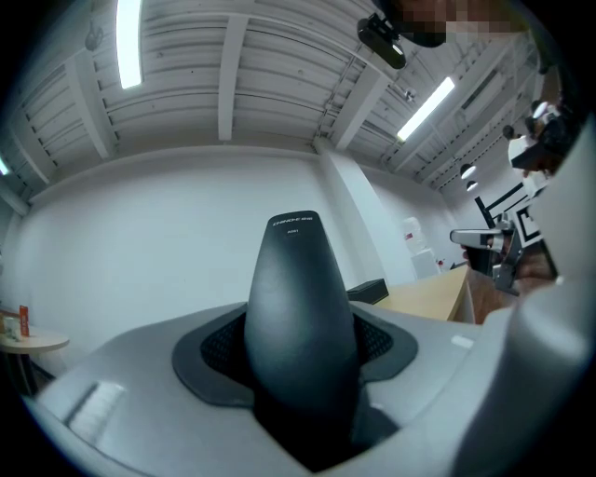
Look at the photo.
[request] Camera distance of the spot at (322, 201)? [m] Roughly is fine.
[reply] 1.7 m
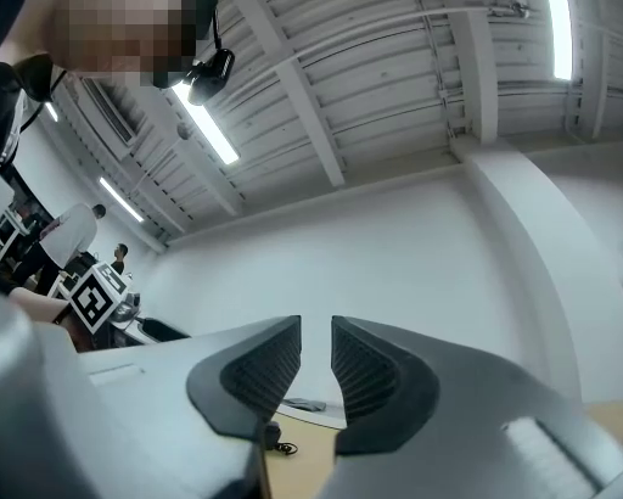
[request] Camera distance of the spot at (467, 104)? [m] Roughly is fine.
[reply] 1.1 m
